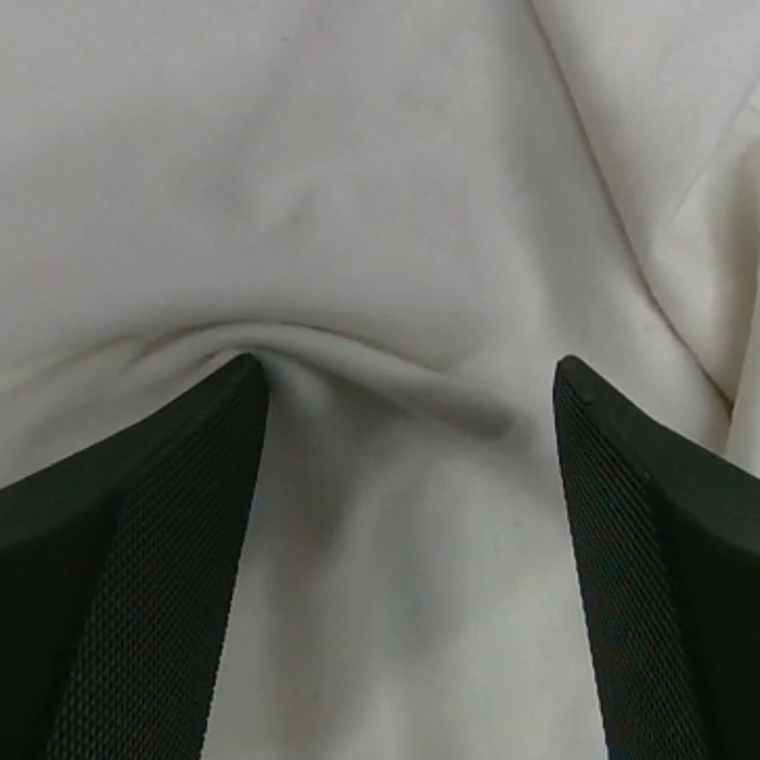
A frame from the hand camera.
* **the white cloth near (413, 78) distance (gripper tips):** 5.5 centimetres
